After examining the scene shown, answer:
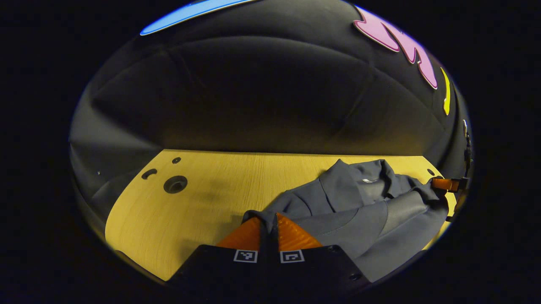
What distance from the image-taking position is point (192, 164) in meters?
0.265

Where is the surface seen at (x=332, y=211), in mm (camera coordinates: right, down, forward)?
(100, 102, 180)

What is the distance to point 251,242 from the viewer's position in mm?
83

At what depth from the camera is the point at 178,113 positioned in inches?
8.18

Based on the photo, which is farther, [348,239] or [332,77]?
[332,77]

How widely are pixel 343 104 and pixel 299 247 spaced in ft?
0.791

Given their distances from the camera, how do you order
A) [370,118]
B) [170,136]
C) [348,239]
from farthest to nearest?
[170,136] > [370,118] > [348,239]

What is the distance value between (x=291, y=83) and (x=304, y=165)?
0.184 meters

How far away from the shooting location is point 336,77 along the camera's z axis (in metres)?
0.158

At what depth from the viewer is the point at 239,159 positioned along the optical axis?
285 mm

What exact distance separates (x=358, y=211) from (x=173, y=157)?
1.350 ft

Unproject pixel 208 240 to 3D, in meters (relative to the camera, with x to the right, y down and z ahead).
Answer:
(-0.082, 0.130, 0.132)

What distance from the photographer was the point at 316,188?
220mm

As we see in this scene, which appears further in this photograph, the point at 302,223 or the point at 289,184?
the point at 289,184

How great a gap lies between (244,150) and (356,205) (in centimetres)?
26.3

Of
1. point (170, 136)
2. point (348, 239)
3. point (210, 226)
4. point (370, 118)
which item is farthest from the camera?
point (170, 136)

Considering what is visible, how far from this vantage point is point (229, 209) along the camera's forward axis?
185 millimetres

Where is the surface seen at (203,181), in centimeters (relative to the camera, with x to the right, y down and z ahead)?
(-12.6, 5.7, 22.9)

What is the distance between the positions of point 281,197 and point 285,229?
0.099 meters

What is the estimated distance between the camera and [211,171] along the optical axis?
25.1 centimetres

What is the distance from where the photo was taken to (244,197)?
207 millimetres

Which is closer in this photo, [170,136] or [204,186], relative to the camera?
[204,186]

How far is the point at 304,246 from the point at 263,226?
0.158 ft
